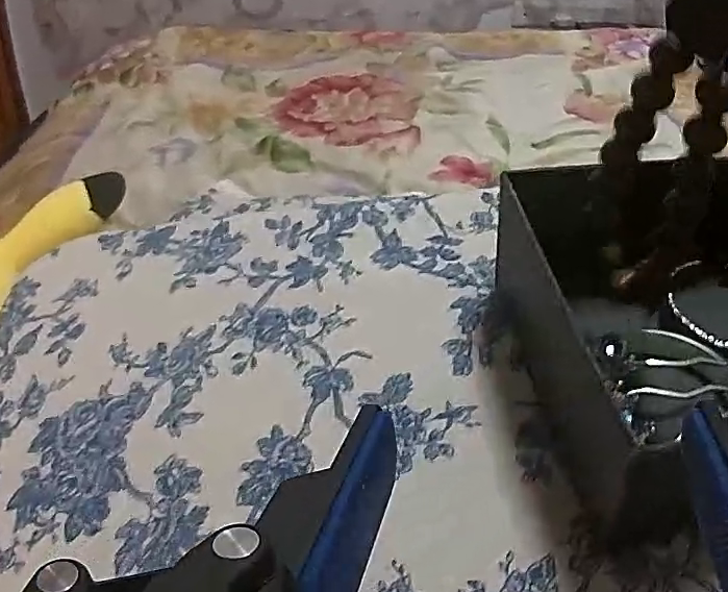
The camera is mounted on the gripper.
Q: Quick sanity check: the bed @ 355,340 more than 0.1 meters out from the camera? Answer yes or no.
A: Yes
Q: Quick sanity check: the black box @ 574,340 more than 0.2 meters out from the camera? Answer yes or no.
A: No
Q: Quick sanity check: the spot at 536,128 more than 0.41 meters out from the camera? Answer yes or no.
A: Yes
